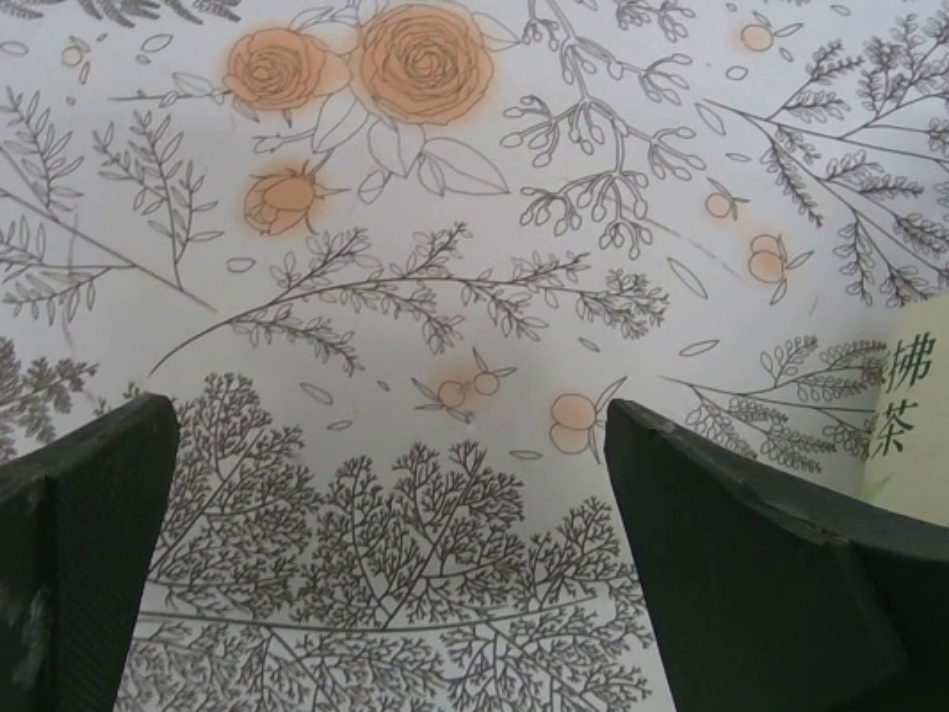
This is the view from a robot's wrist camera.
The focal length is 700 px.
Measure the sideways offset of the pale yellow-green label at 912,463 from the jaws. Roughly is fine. My estimate is 11cm right.
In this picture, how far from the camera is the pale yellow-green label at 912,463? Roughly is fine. Close to 14cm.
